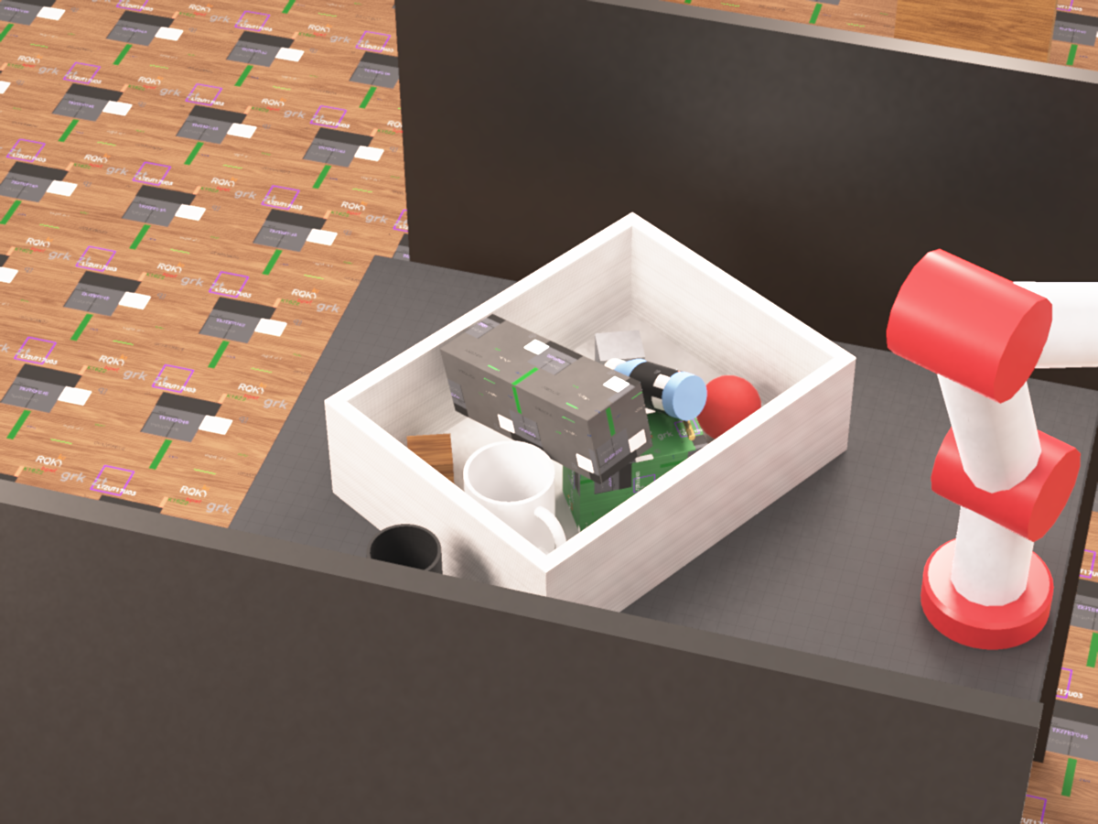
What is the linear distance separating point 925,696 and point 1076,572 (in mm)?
1393

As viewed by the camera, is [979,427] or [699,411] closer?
[979,427]

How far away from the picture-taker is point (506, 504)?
2334 mm

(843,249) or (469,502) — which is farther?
(843,249)

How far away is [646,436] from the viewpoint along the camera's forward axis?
93.09 inches

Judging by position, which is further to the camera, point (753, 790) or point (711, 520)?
point (711, 520)

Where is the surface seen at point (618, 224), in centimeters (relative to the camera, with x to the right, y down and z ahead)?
(7.0, -18.7, 258.5)

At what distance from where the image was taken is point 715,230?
275.4 centimetres

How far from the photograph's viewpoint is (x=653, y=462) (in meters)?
2.398

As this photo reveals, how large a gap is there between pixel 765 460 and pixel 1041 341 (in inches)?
17.40

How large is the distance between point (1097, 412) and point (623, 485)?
0.500 m

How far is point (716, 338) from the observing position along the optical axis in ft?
8.432

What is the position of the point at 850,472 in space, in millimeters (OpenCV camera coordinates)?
(291, 59, 2497)

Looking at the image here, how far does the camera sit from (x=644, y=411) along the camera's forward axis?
92.57 inches

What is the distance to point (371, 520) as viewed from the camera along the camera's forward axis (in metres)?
2.450

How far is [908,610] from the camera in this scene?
2367mm

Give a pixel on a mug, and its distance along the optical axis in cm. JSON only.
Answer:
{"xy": [517, 491], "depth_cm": 243.4}

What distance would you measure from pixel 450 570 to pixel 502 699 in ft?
2.216
